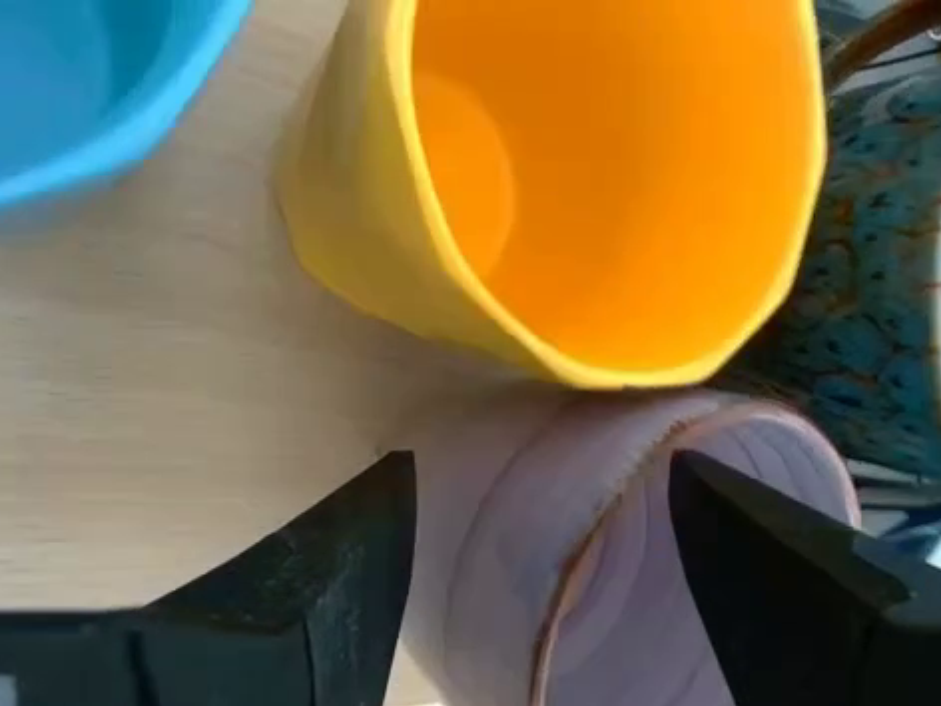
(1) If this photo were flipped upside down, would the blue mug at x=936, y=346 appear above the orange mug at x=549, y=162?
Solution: yes
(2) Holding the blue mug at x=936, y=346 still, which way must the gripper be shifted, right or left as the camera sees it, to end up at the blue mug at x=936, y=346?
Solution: right
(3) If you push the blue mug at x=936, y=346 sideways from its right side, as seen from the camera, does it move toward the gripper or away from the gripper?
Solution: toward the gripper
